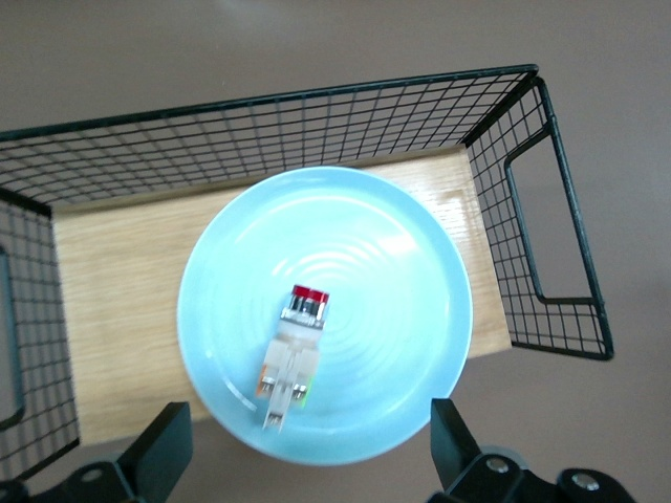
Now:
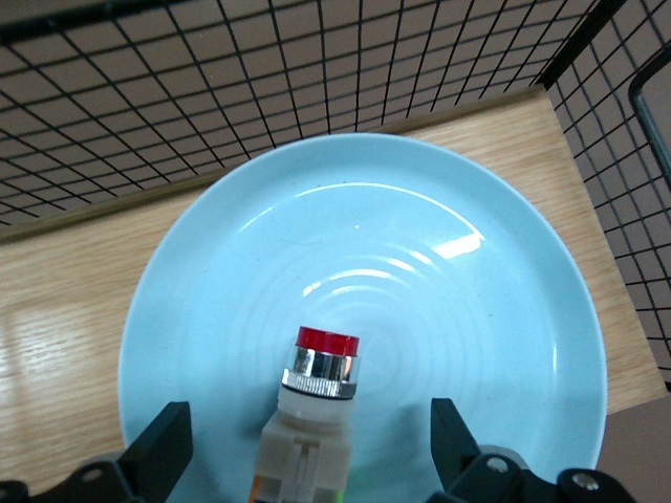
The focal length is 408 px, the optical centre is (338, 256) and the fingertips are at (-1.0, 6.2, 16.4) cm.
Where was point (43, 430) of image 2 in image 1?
[118, 337]
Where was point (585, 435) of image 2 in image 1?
[455, 366]
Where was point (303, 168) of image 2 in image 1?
[303, 185]
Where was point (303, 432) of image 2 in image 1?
[293, 344]
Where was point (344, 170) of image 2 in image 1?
[329, 189]
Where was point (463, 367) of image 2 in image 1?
[392, 320]
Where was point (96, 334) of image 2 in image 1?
[156, 279]
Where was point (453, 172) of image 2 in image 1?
[398, 198]
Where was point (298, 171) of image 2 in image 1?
[299, 186]
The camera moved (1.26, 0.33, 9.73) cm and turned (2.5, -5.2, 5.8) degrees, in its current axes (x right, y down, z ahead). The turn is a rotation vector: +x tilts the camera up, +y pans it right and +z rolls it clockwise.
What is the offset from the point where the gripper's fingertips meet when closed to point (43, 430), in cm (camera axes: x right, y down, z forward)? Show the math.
Same point in image 1: (118, 337)
Lens distortion: small
With the camera's turn undone = (118, 337) rotated by (-2.5, 5.2, -5.8) degrees = (171, 371)
Parallax in x = 171 - 43 = 128 px
Pixels from centre = 171 - 338 = -167 px
Depth = (focal length * move right - pixels from centre * move ahead) / parallax = (408 * 1.26 - (-167) * 9.73) / 128 = (514.08 - (-1624.91)) / 128 = 2138.99 / 128 = 16.7 cm
Right of the camera ~ -12.3 cm
Down from the camera ~ 7.2 cm
From the fingertips = (right, down, depth) - fingertips = (-12.3, 7.2, 16.7) - (-1.0, 6.2, 16.4) = (-11.3, 1.0, 0.3) cm
Would the fingertips close on that exact spot? no
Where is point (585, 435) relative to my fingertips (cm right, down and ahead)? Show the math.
Same point in image 1: (455, 366)
Lens distortion: small
With the camera's turn undone = (455, 366) rotated by (-2.5, 5.2, -5.8) degrees = (510, 374)
Parallax in x = 510 - 585 = -75 px
Pixels from centre = 510 - 338 = 172 px
Depth = (focal length * move right - pixels from centre * move ahead) / parallax = (408 * 1.26 - 172 * 9.73) / (-75) = (514.08 - 1673.56) / (-75) = -1159.48 / (-75) = 15.5 cm
Right of the camera ~ 9.5 cm
Down from the camera ~ 6.9 cm
From the fingertips = (right, down, depth) - fingertips = (9.5, 6.9, 15.5) - (-1.0, 6.2, 16.4) = (10.5, 0.7, -0.9) cm
Would the fingertips close on that exact spot? no
